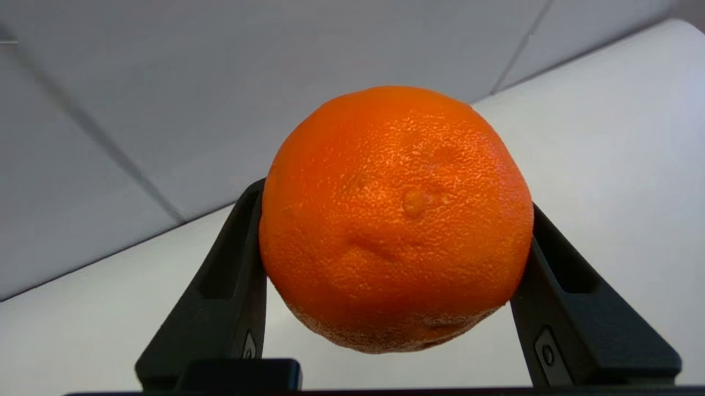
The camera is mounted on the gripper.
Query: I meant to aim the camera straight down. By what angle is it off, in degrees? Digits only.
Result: 26
